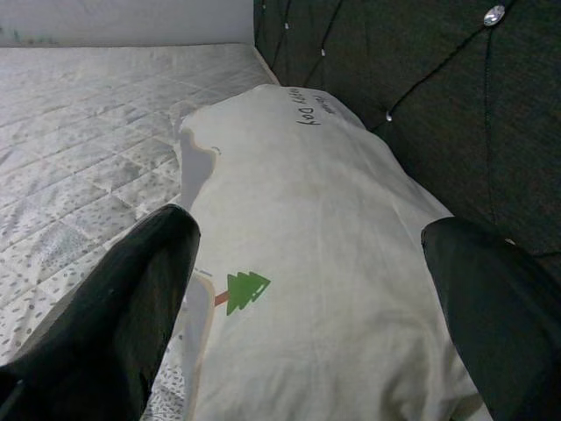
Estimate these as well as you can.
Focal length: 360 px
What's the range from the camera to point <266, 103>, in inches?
Around 22.1 in.

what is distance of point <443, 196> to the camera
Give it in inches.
Around 16.9 in.

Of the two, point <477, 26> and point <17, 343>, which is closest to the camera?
Point <477, 26>.

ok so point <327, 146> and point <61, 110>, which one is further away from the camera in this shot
Point <61, 110>.

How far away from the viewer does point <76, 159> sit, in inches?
Around 27.8 in.

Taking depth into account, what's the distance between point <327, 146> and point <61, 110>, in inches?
Around 29.1 in.

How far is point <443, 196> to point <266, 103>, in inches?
Around 11.6 in.

